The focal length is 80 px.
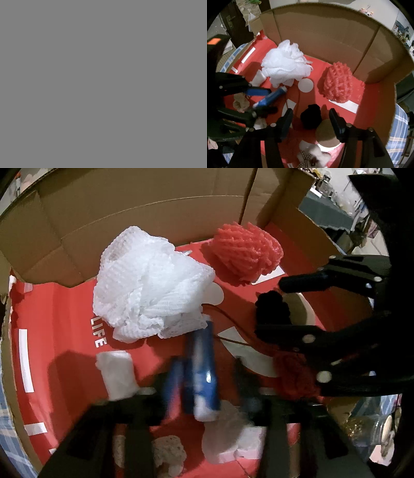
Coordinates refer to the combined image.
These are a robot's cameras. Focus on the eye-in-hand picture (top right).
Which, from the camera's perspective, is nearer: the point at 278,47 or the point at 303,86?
the point at 278,47

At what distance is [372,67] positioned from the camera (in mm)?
117

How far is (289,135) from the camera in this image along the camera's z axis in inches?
4.88

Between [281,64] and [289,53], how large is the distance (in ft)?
0.080

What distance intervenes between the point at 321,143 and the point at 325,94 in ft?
0.299

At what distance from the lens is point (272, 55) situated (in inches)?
4.48

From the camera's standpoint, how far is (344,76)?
0.104m

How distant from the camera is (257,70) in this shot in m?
0.181

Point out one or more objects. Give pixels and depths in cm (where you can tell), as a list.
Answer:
- blue checked cloth (398, 135)
- white disc (305, 85): 16.2 cm
- brown cardboard disc (326, 134): 11.8 cm
- checked bow (306, 160)
- black fuzzy ball (311, 119): 11.3 cm

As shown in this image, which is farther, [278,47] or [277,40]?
[277,40]

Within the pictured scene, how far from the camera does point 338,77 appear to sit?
105 mm

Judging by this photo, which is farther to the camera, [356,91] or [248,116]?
[356,91]

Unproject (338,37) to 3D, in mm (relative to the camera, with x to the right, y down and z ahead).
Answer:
(48, -91, 112)

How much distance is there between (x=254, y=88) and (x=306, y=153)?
0.487 ft

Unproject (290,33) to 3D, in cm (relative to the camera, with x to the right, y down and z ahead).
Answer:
(-4.7, -13.3, 14.8)

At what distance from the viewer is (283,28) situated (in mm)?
142

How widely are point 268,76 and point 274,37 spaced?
0.469 ft

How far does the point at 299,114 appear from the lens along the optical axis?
0.460 ft
